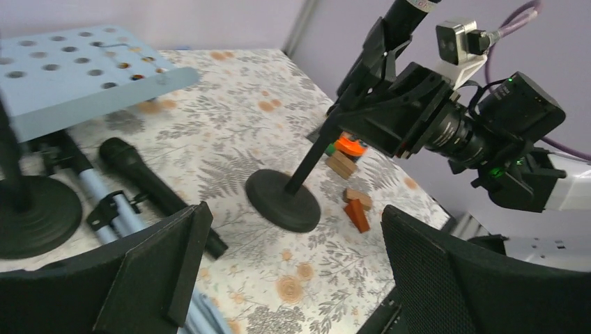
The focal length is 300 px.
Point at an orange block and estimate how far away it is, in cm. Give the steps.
Pixel: (353, 209)
Opposite edges: (350, 201), (365, 231)
Size in pixels = sqrt((365 - 350)^2 + (231 - 201)^2) = 34 px
Physical size: about 6.5 cm
Depth = focal length * physical size / size in pixels = 300 * 6.5 / 34 = 57.4 cm
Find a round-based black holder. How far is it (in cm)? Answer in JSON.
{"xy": [37, 229], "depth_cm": 33.7}
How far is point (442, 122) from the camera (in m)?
0.33
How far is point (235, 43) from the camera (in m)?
0.83
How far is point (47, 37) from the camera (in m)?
0.50
